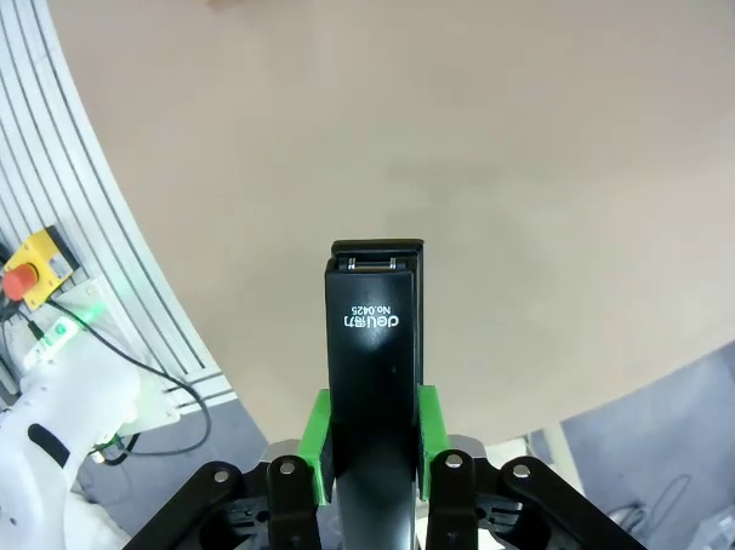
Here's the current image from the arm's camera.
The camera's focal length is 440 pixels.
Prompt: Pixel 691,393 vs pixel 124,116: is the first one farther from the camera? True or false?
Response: True.

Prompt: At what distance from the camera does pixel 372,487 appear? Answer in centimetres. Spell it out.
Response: Thirteen centimetres.

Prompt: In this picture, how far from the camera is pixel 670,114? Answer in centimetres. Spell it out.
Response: Thirty centimetres.

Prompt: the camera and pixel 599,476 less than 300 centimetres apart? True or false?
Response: True.

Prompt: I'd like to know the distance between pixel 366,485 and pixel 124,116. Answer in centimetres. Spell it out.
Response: Thirty-three centimetres.

